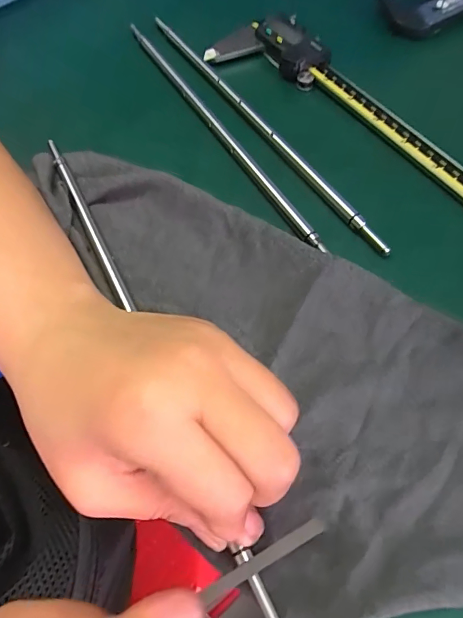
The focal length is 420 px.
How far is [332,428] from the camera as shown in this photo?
0.177 meters

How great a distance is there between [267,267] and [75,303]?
95 millimetres

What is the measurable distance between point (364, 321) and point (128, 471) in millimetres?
123

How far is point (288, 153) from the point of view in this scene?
0.256 metres

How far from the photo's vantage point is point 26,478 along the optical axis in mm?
292

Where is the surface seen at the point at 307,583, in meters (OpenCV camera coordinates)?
(0.027, 0.098, 0.150)

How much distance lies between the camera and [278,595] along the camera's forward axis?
150 millimetres

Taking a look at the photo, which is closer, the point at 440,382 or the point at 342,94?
the point at 440,382

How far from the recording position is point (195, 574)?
0.423 metres

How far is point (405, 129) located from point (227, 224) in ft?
0.425

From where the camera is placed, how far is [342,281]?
202 millimetres

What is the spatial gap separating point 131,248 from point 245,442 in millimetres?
140

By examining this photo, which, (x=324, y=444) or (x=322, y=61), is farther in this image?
(x=322, y=61)

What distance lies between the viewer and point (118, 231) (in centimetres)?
23.9

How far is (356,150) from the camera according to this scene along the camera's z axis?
28.0 cm

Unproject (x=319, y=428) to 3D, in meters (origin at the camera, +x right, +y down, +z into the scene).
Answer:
(0.037, 0.050, 0.177)

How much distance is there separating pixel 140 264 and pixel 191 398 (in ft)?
0.390

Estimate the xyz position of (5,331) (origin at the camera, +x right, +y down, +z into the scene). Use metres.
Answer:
(-0.089, 0.009, 0.165)

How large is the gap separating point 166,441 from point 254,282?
11.4 cm

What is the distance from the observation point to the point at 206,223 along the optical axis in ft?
0.754

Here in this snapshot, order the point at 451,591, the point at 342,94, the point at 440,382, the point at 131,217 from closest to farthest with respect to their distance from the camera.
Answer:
the point at 451,591
the point at 440,382
the point at 131,217
the point at 342,94

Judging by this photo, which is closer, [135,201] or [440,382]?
[440,382]

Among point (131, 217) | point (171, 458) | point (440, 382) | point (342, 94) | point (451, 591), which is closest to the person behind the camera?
point (171, 458)
